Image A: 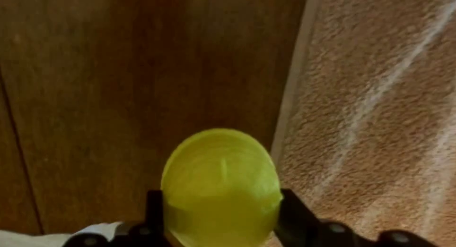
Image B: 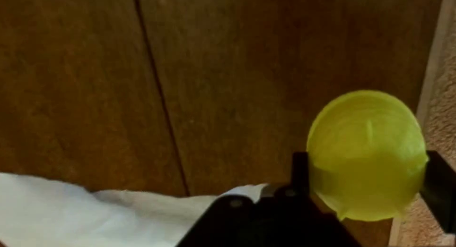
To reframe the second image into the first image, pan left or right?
right
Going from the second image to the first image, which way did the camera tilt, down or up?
up
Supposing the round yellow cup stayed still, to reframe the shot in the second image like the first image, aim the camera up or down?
up
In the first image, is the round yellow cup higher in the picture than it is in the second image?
no
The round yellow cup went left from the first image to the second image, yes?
no
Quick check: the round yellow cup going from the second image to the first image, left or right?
left
